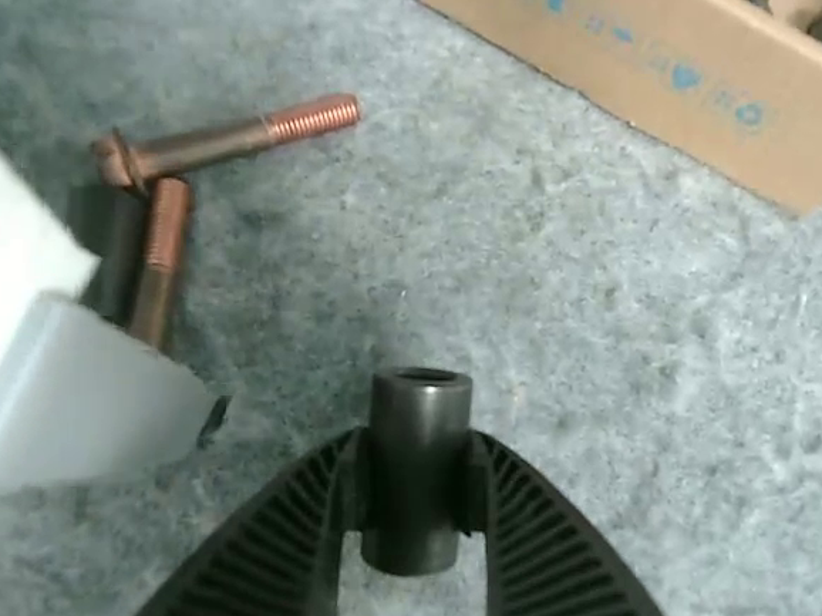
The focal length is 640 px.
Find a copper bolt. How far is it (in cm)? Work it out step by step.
Location: (128, 164)
Edge pixels: (98, 165), (352, 124)
Size in the image = √((352 − 98)² + (165 − 124)²) = 257 px
Physical size ≈ 6.9 cm
Depth = focal length × physical size / size in the image = 640 × 6.9 / 257 = 17.2 cm
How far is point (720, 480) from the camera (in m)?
0.174
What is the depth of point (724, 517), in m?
0.170
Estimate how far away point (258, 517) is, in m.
0.093
